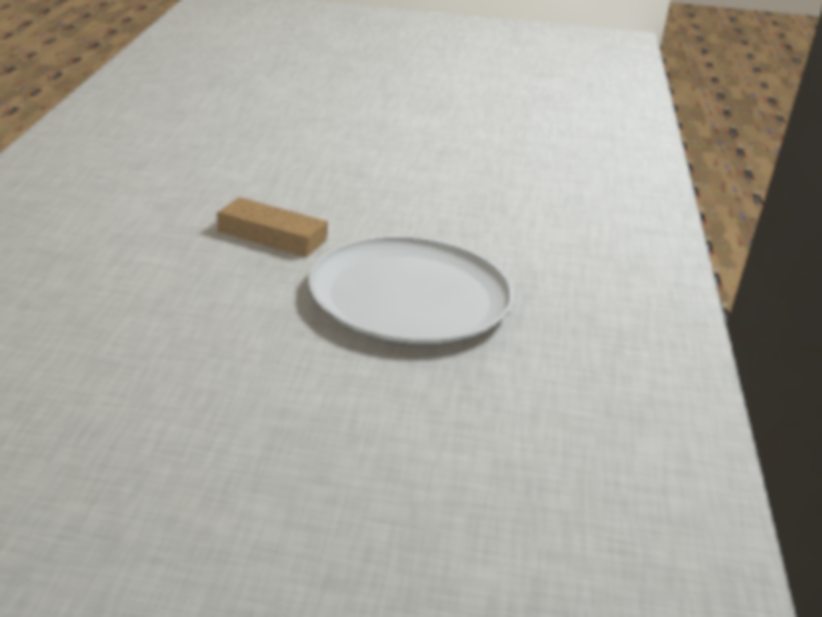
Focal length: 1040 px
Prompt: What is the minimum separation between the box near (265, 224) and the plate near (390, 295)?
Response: 24 millimetres

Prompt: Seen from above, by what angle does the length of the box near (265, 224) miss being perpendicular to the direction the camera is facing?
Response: 23°

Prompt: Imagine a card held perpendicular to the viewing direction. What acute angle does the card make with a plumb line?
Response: 31°

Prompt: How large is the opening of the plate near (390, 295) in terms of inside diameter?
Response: 173 millimetres

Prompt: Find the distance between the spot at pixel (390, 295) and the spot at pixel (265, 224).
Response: 148 millimetres

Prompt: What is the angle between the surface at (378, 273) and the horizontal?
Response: 0°

